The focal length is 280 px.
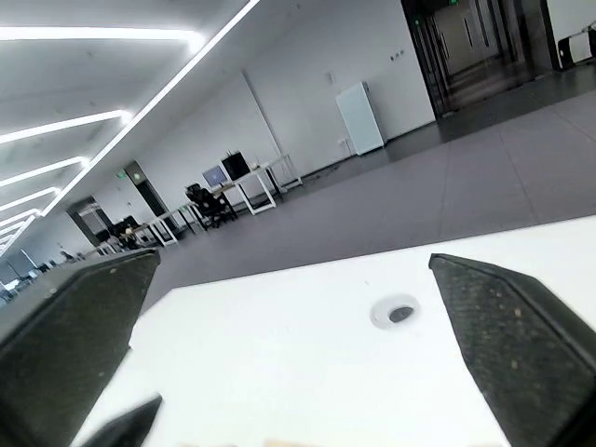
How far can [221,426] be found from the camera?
29.0 centimetres

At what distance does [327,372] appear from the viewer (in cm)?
28.8

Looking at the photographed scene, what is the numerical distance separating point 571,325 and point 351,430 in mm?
220

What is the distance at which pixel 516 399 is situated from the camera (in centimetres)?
6.0

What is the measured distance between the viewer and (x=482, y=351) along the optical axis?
71mm

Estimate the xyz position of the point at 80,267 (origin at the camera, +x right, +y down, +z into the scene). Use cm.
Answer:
(-5.0, 0.7, 6.5)

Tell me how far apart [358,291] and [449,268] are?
31.5 cm

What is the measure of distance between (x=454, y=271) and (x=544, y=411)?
0.04 m

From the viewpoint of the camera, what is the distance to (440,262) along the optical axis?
0.09 m

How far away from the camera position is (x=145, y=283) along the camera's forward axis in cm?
8.9

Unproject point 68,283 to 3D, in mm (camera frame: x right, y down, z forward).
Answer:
(-49, 9, 61)

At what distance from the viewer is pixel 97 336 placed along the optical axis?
0.222 feet

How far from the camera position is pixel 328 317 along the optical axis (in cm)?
37.1

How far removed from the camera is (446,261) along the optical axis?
3.36 inches

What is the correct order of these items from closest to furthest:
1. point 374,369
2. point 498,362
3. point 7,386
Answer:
1. point 7,386
2. point 498,362
3. point 374,369

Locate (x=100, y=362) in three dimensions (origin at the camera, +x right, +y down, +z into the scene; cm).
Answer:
(-4.8, 3.0, 6.9)

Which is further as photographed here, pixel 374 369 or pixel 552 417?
pixel 374 369

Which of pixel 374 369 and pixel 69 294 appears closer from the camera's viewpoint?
pixel 69 294

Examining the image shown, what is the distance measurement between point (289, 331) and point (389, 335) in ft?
0.46

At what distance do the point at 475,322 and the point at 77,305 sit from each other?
0.312 ft

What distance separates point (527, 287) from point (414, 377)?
21.5 cm

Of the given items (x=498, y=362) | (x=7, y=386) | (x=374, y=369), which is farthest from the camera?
(x=374, y=369)
